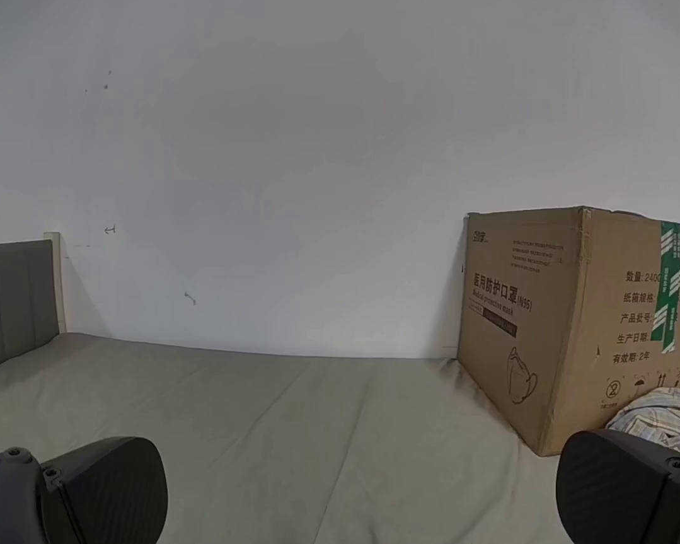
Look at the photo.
Report the depth value at point [418, 170]. (Unit: inches) A rough figure will do.

Depth: 44 inches.

What is the distance between the camera and point [336, 172], in inches? A rough figure will do.

Point [336, 172] sits about 44 inches away.

am i right that point [219, 360] is further from camera than point [197, 508]

yes

point [620, 353] vs point [627, 107], which is further away

point [627, 107]

